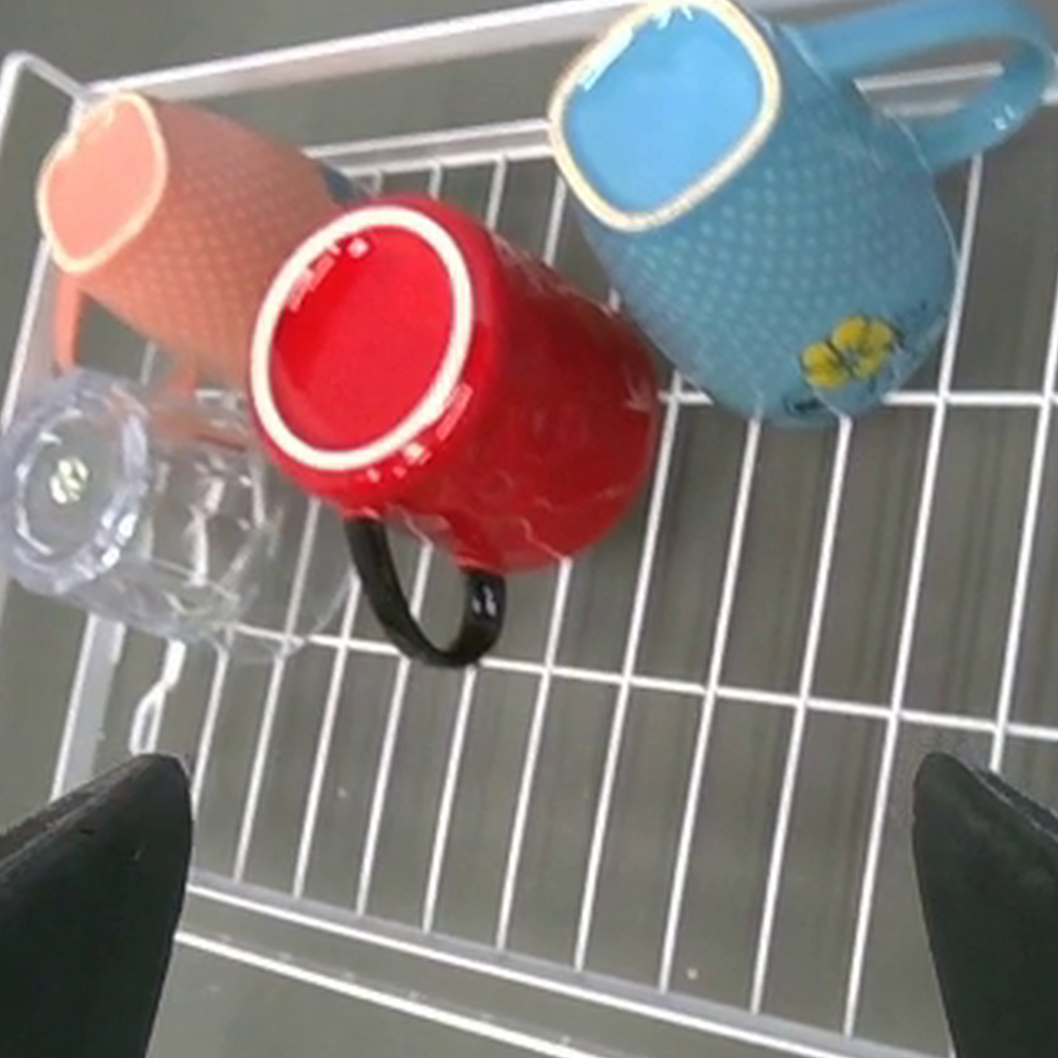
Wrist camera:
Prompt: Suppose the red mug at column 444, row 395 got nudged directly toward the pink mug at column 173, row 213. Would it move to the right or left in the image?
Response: left

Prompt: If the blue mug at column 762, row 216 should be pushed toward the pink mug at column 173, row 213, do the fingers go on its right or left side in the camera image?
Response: right

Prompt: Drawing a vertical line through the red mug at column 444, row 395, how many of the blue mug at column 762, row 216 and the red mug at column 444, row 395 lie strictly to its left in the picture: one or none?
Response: none

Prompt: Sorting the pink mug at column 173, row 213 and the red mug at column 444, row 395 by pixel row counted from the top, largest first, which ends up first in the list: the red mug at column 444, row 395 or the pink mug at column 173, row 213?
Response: the red mug

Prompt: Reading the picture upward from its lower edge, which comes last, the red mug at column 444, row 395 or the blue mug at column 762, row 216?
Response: the blue mug

